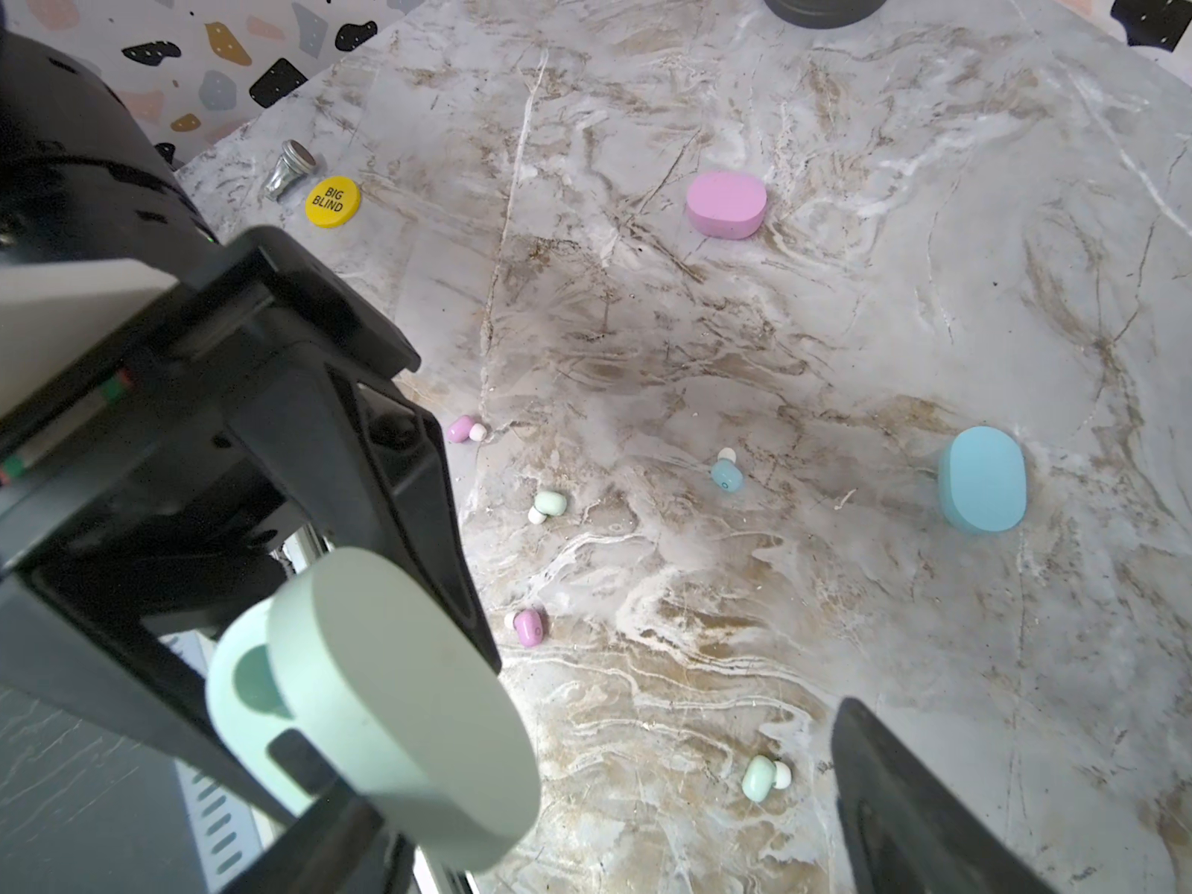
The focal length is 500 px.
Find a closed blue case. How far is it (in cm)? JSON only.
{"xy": [982, 480], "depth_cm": 29.1}
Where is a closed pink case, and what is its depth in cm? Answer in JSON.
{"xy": [728, 204], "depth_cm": 36.9}
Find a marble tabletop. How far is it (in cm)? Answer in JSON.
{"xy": [938, 272], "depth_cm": 35.8}
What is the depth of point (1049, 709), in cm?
27.6
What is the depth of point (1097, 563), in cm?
29.3
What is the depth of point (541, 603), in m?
0.33
